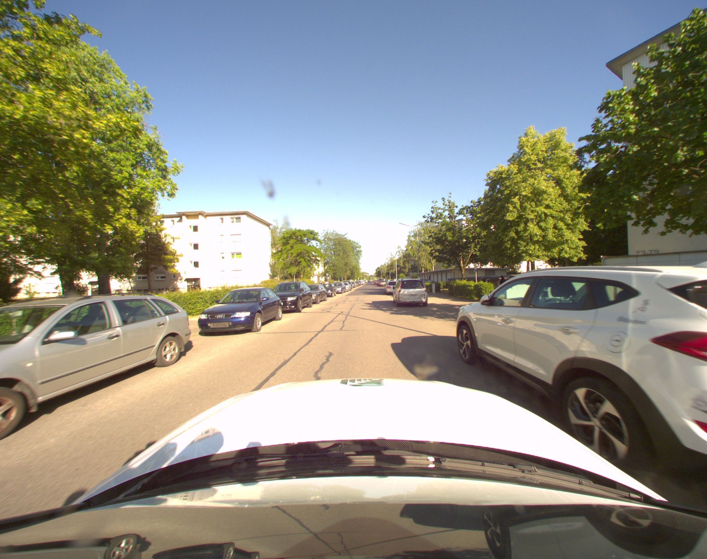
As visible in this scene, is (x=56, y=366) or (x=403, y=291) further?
(x=403, y=291)

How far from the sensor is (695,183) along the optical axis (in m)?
5.43

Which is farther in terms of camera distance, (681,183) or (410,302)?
(410,302)

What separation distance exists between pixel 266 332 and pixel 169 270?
34830 mm

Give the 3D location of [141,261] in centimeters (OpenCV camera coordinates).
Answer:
(-2838, -218, 3454)

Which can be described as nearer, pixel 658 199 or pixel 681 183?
pixel 681 183

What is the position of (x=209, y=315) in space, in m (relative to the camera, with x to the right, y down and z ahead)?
(-4.34, 1.07, 7.74)

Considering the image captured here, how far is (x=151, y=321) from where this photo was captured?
4.85 metres

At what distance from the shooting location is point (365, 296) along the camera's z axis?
2500 centimetres

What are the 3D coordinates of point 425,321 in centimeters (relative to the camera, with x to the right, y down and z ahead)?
(242, 153, 951)

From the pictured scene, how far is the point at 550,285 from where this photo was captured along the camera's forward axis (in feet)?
9.75

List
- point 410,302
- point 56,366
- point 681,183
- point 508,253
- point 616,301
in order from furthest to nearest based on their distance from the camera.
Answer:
point 508,253 → point 410,302 → point 681,183 → point 56,366 → point 616,301

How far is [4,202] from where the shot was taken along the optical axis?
21.8ft

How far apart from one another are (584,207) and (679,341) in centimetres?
695

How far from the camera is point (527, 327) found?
121 inches

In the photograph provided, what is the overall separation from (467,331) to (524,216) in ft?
44.0

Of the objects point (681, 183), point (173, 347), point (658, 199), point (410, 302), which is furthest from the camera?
point (410, 302)

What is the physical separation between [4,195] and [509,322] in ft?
37.7

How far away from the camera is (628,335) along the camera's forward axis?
6.41 ft

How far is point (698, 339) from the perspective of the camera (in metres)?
1.67

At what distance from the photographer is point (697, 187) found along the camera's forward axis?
5.60 meters

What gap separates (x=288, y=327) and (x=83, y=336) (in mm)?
5450

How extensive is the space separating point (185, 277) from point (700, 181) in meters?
46.6
